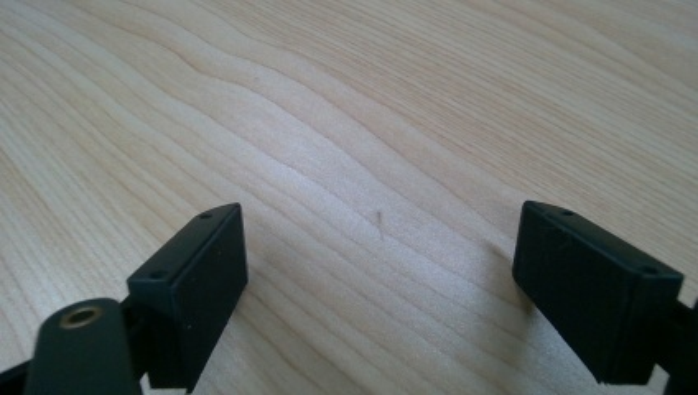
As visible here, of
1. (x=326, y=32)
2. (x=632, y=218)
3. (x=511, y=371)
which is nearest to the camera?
(x=511, y=371)

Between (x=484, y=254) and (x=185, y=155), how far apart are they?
103 millimetres

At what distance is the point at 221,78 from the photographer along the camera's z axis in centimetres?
14.1

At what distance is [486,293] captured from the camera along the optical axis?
0.10 metres

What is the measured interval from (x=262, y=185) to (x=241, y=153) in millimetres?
15

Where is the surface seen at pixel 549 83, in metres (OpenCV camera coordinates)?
(0.080, -0.045, 0.141)

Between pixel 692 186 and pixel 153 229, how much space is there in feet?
0.57

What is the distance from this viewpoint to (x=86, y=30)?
0.16 metres

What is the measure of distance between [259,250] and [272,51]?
88mm

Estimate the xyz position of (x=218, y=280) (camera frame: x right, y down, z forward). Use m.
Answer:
(-0.025, 0.016, 0.067)

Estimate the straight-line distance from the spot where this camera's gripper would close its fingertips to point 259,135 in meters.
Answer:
0.05

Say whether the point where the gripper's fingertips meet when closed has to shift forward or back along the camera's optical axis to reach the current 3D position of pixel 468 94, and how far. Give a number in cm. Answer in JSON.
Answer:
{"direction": "forward", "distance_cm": 2.6}

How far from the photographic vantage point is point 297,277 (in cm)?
10.3

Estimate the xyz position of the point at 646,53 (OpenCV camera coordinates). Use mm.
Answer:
(125, -60, 150)

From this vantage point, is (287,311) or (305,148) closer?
(287,311)

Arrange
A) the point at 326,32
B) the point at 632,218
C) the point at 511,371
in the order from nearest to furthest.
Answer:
the point at 511,371, the point at 632,218, the point at 326,32

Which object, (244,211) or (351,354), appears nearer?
(351,354)

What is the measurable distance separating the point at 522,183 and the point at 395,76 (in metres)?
0.06

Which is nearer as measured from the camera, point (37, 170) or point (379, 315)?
point (379, 315)

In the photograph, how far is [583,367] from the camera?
9.1 centimetres

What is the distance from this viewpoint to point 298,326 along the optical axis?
0.10m

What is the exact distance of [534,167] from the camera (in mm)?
122

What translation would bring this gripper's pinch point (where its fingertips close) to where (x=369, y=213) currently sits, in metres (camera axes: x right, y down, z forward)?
(-0.002, -0.002, 0.001)

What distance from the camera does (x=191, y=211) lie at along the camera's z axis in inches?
4.44

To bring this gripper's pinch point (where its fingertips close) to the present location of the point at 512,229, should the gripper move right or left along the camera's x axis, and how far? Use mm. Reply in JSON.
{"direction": "right", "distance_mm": 42}

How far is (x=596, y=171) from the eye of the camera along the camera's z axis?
121 mm

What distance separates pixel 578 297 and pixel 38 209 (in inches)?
5.94
